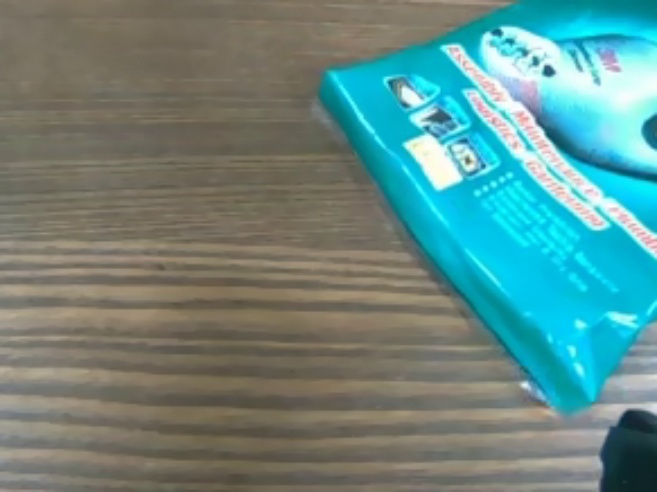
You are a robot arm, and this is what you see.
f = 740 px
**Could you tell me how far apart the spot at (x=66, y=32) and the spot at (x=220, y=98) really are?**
2.6 inches

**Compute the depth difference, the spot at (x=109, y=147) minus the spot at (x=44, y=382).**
1.6 inches

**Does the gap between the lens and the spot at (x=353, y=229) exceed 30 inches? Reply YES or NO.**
NO

